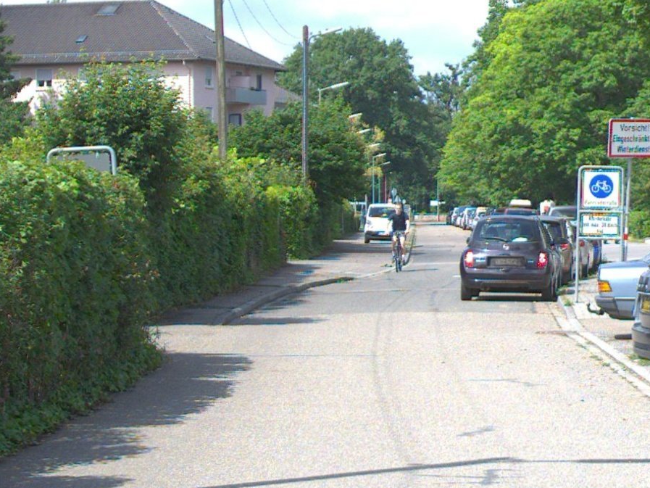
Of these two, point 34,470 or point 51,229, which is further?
point 51,229

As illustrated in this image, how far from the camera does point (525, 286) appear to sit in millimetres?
43740

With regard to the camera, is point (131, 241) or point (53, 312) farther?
point (131, 241)

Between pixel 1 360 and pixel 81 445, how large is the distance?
172cm

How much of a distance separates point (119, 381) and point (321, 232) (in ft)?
187

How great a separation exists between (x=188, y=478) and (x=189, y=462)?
97cm

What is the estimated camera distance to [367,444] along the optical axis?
55.1 feet

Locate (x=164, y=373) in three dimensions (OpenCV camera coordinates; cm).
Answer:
(-149, 119, 2324)

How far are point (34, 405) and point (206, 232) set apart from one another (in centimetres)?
2195

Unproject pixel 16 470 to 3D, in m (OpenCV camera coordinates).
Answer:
(-1.83, 1.34, 14.84)

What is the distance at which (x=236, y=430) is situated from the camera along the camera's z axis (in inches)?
702

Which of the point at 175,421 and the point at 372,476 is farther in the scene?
the point at 175,421

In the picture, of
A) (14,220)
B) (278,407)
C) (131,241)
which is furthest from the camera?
(131,241)

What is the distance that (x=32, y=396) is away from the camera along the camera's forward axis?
18200 mm

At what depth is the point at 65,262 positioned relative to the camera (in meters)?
17.6

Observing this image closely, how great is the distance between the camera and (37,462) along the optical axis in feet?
50.8

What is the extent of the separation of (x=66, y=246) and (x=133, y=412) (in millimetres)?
1770

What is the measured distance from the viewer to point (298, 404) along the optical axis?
20279 mm

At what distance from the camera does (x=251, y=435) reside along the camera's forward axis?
56.8ft

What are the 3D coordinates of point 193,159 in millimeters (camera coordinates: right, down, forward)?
(-1823, -1166, 34432)

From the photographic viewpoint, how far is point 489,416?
19.1 metres

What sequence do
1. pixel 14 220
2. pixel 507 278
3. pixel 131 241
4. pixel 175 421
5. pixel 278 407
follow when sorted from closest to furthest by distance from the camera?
pixel 14 220 → pixel 175 421 → pixel 278 407 → pixel 131 241 → pixel 507 278

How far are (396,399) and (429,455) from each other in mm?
5015
